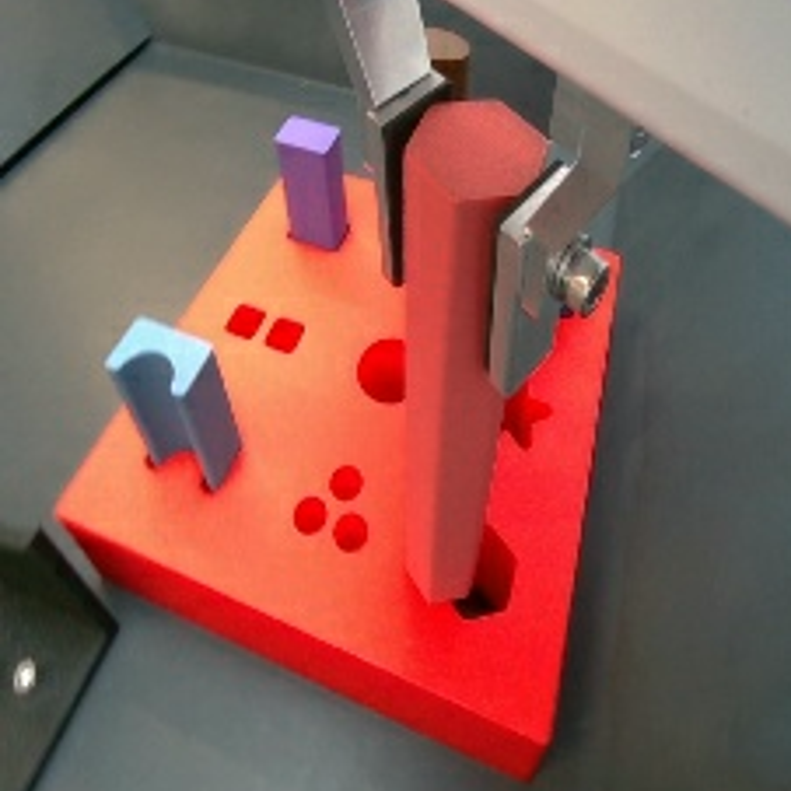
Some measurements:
Grasp planning: width of the purple peg at <316, 183>? Tell me briefly. Around 0.033 metres across.
At what distance from the camera does the board at <250, 526> appear? Answer in a sentence. Its depth is about 0.244 metres.
checking depth order, the purple peg at <316, 183> or the grey-blue peg at <159, 400> nearer the camera? Answer in a sentence. The grey-blue peg is in front.
